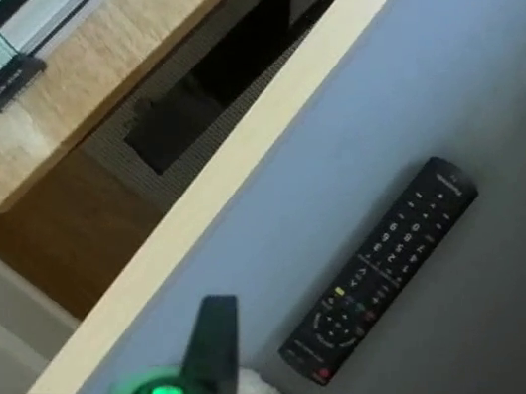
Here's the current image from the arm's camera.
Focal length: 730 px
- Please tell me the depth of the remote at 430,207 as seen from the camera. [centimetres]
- 58.6 centimetres
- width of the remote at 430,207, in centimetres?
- 4.7 centimetres
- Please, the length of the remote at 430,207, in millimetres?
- 211 millimetres
